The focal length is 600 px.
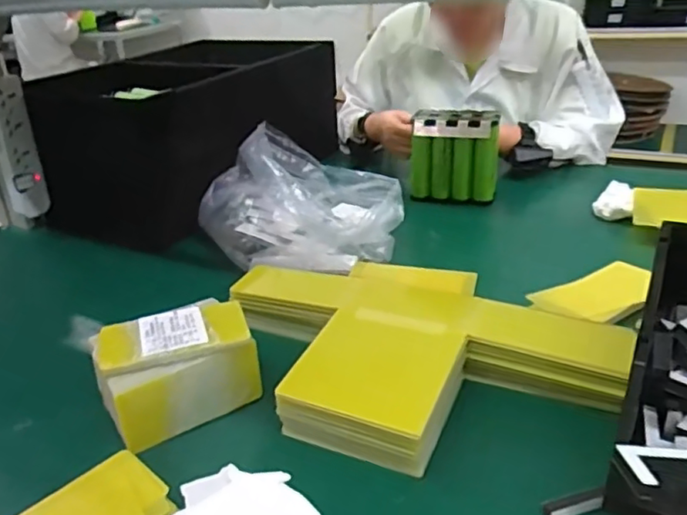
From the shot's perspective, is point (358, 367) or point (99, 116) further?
point (99, 116)

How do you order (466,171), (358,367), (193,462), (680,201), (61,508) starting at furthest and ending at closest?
(466,171) > (680,201) > (358,367) > (193,462) > (61,508)

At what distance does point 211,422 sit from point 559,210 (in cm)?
67.7

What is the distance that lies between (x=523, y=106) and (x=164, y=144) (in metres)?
0.687

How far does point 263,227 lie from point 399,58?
1.887 ft

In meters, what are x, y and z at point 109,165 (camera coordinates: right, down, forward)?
(-0.423, -0.167, 1.060)

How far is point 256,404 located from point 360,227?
294 millimetres

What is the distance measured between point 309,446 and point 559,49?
910 millimetres

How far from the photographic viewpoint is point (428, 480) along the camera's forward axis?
49.6 cm

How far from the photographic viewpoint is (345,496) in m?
0.476

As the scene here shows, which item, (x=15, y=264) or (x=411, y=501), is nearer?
(x=411, y=501)

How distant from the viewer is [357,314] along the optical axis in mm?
622

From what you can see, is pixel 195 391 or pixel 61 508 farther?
pixel 195 391

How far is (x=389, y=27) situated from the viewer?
4.041 ft

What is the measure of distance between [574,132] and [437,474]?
2.607 ft

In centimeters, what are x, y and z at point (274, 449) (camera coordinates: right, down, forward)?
(-6.2, 17.0, 52.9)

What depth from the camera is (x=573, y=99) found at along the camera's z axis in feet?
3.717

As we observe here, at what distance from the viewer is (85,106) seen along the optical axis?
0.979 m

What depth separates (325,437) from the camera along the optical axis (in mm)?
526

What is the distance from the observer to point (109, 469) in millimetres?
477

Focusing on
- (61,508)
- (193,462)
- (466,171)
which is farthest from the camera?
(466,171)

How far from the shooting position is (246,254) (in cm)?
82.5

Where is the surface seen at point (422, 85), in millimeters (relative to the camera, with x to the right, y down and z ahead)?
(161, -351, 1246)
